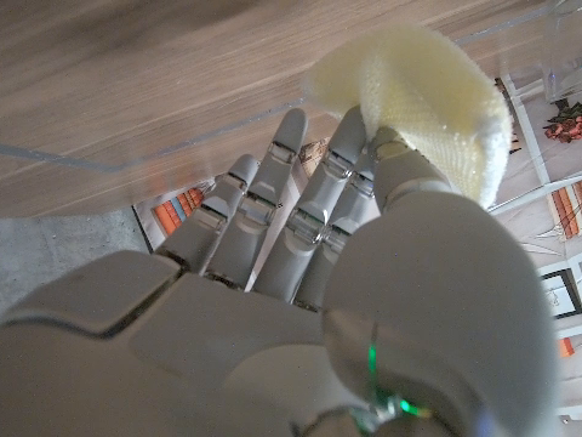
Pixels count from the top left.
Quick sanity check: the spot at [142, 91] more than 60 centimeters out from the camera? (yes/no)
No

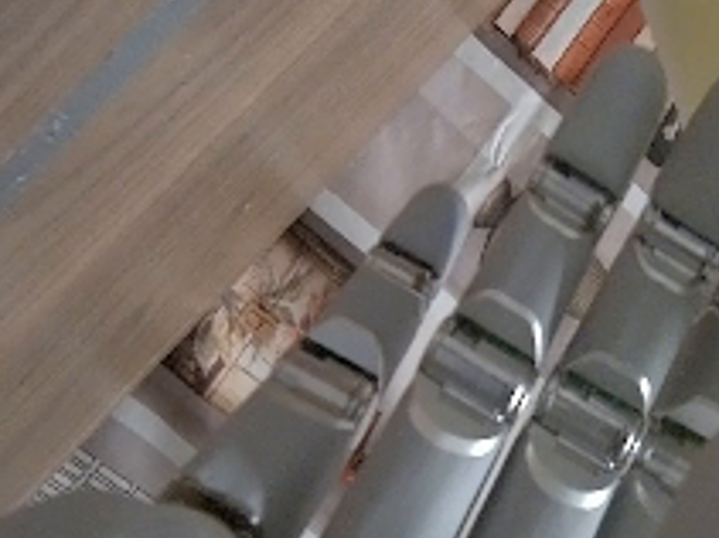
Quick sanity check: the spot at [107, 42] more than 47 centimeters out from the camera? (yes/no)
No

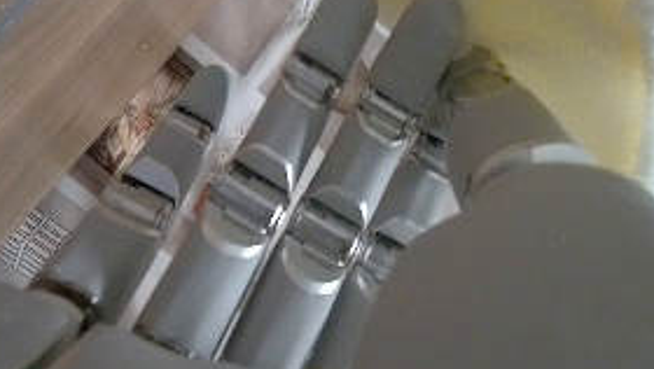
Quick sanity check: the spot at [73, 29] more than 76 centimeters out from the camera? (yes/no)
No

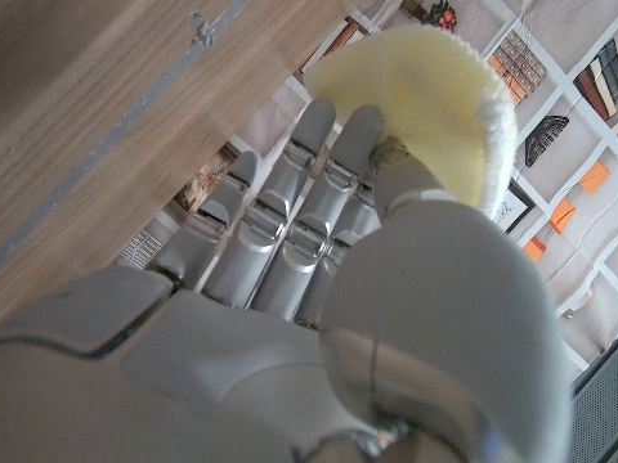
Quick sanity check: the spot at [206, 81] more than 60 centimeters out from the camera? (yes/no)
No

